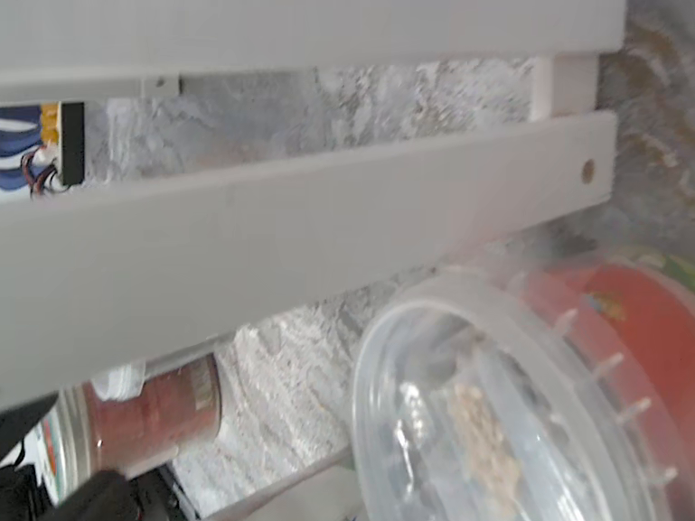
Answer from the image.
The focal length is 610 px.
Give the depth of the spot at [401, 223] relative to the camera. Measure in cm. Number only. 10
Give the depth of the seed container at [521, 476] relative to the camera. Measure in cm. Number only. 11
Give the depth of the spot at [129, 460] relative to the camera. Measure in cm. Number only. 37
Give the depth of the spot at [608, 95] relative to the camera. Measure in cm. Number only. 14
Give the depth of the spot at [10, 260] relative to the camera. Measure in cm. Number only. 7
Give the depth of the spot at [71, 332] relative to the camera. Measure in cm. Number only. 8
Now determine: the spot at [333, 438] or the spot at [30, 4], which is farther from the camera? spot at [333, 438]
